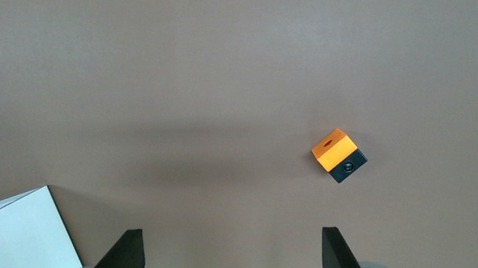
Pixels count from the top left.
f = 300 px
Question: Project the fingertip-to-orange block vector onto the approach axis: how long is it?
(A) 4.5 inches
(B) 15.6 inches
(C) 2.4 inches
(D) 8.4 inches
Answer: (B)

Question: How far to the left or right of where the gripper is pointing is the orange block?
(A) 6.8 inches to the right
(B) 6.8 inches to the left
Answer: (A)

